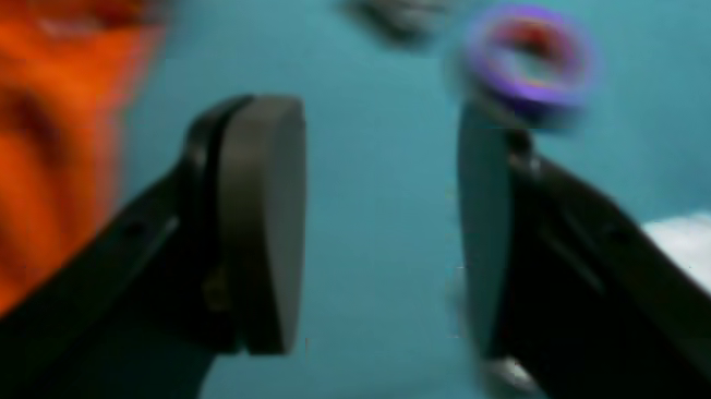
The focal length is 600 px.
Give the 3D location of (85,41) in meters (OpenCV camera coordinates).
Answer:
(-0.118, -0.069, 0.263)

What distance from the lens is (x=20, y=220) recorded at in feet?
0.74

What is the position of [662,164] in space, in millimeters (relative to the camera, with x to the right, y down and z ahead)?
(143, -17, 273)

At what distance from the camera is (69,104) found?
0.24 metres

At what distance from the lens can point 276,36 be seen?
27.4 centimetres

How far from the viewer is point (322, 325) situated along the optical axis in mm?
239

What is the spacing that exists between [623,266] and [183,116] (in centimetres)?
22.1

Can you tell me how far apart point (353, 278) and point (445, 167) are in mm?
64

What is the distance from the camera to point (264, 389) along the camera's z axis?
0.23 meters

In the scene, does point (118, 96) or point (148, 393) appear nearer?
point (148, 393)

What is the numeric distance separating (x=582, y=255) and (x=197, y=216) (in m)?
0.05

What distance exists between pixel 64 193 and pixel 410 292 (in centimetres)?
14.0

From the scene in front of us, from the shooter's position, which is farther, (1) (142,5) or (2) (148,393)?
(1) (142,5)

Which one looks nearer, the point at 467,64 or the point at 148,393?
the point at 148,393

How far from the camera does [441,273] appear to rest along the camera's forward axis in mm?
249

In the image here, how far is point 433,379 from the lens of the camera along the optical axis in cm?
23.6

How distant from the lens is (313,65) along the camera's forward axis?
0.27 meters

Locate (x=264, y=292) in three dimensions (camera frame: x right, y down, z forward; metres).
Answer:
(-0.013, 0.014, 0.090)

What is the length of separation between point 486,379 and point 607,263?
178mm

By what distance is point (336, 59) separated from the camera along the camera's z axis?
0.897 ft

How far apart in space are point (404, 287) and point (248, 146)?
16.9 centimetres
